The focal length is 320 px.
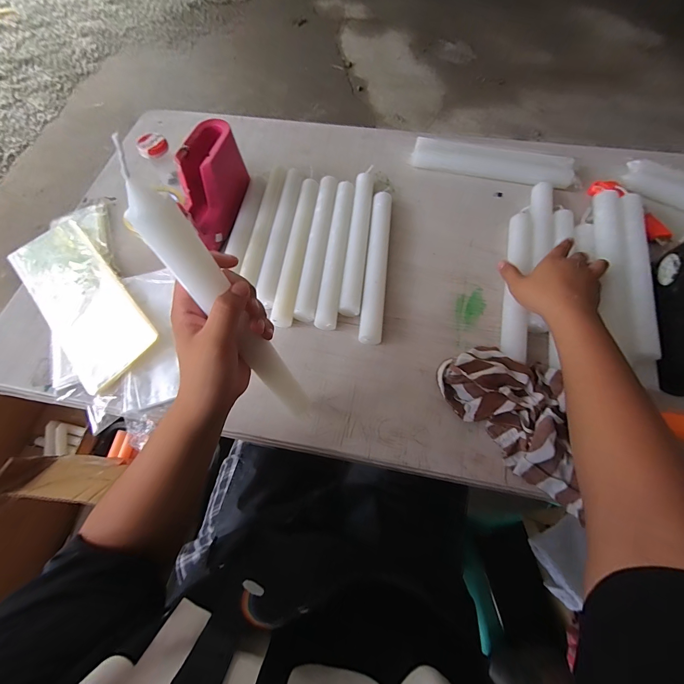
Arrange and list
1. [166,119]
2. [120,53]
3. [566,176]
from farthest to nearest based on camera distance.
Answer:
[120,53] > [166,119] > [566,176]

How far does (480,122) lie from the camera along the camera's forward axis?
1.671m

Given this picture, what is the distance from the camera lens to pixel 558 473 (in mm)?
346

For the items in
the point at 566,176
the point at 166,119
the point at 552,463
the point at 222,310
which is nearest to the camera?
the point at 222,310

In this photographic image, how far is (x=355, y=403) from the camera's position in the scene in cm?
39.3

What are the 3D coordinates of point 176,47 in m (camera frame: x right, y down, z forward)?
(-1.019, -1.816, 1.947)

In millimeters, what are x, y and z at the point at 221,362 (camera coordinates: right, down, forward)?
(-89, 15, 235)

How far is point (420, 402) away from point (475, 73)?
222.6 centimetres

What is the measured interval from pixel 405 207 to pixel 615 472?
0.424 m

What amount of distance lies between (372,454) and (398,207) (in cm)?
37.3

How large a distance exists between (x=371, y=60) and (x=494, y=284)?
6.937 ft

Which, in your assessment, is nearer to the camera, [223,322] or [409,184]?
[223,322]

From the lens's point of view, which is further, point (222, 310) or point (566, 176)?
point (566, 176)

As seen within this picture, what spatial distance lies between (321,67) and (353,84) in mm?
221

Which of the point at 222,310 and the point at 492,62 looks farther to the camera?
the point at 492,62

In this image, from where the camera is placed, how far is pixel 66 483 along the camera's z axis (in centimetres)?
60.6

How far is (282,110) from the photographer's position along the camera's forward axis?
66.89 inches

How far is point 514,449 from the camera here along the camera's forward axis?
0.365m

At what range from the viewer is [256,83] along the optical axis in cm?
174.4

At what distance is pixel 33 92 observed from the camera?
6.027 feet

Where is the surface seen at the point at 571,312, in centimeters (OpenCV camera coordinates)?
(23.6, -3.1, 32.5)

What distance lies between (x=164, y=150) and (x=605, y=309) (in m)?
0.674

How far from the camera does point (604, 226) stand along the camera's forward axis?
437 millimetres
